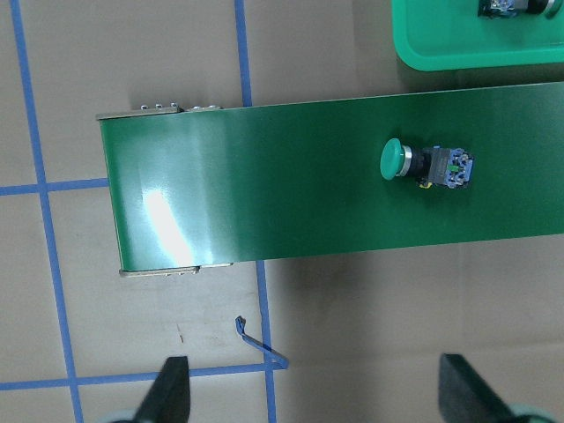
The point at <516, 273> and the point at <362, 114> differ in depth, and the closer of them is the point at <362, 114>.
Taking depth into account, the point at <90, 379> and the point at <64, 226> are 0.19 m apart.
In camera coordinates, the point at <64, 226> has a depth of 0.47 m.
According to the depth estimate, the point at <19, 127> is 0.46 m from the camera.
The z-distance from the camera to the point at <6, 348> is 0.49 m.
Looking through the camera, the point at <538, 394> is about 0.52 m away.
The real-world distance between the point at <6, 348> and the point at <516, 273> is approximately 0.62 m.
